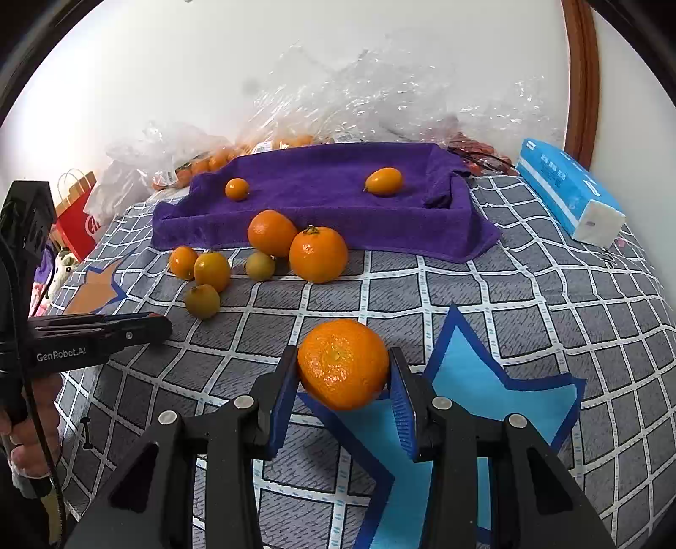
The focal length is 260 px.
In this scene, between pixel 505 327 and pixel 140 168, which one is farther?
pixel 140 168

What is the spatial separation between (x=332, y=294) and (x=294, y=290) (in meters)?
0.030

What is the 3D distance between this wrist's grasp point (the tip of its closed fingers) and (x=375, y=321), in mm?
44

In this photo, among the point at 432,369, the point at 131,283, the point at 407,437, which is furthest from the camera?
the point at 131,283

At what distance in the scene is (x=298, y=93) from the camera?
1.211ft

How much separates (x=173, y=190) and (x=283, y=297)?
462 millimetres

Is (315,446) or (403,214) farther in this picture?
(403,214)

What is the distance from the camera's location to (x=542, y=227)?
0.655 feet

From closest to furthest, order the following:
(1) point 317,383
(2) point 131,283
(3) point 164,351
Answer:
(1) point 317,383
(3) point 164,351
(2) point 131,283

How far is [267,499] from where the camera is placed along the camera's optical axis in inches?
3.61

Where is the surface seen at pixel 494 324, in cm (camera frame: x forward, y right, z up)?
(14.7, 9.7, -2.4)

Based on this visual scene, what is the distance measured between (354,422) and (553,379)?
0.118 meters

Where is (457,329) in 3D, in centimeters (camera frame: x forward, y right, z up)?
(15.1, 7.2, -2.6)

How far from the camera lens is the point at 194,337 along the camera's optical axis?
0.559 ft

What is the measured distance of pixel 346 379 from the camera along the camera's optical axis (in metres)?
0.096

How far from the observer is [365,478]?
3.79 inches

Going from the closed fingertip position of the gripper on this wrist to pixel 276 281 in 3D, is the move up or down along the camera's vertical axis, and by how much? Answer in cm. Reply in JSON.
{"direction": "up", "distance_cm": 4.1}

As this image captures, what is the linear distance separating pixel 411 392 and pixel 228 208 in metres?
0.318

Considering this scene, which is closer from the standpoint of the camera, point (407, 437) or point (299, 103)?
point (407, 437)

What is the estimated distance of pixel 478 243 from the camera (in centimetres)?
19.8

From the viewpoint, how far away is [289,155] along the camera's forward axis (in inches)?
14.26

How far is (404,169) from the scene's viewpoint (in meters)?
0.325

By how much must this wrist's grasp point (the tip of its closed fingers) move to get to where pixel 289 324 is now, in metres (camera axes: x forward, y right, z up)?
(0.044, -0.037, 0.011)

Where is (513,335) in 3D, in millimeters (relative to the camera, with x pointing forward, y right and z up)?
(138, 109, -31)

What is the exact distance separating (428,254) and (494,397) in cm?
12.1

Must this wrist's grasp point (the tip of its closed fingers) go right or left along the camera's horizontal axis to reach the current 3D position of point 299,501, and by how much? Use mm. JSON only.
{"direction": "left", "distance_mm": 22}

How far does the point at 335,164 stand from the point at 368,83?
0.146 m
